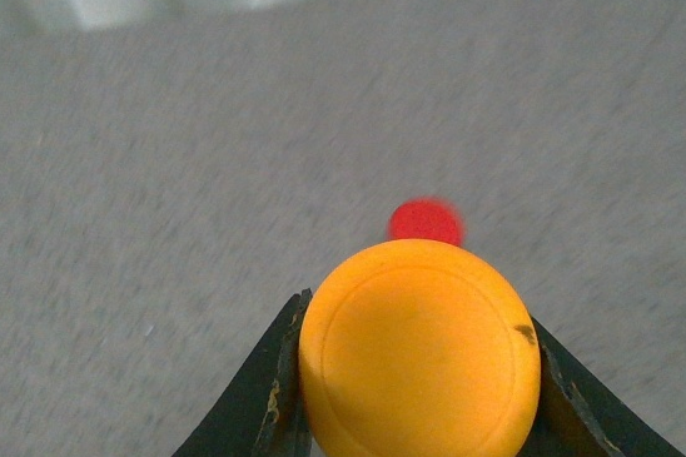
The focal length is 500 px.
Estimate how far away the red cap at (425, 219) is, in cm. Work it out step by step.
Actual size ≈ 3.5 cm
Edge pixels: (391, 216), (462, 223)
Apparent size = sqrt((462 - 391)^2 + (223 - 216)^2) = 71 px
Distance from the camera = focal length * actual size / apparent size = 500 * 3.5 / 71 = 24.6 cm
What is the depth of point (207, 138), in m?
0.388
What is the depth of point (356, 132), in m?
0.390
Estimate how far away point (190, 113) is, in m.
0.406
